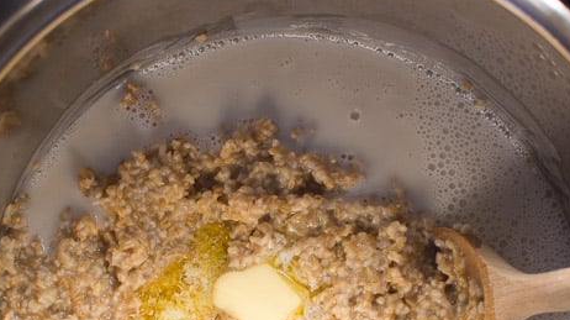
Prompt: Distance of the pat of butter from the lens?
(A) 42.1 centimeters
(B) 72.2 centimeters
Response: A

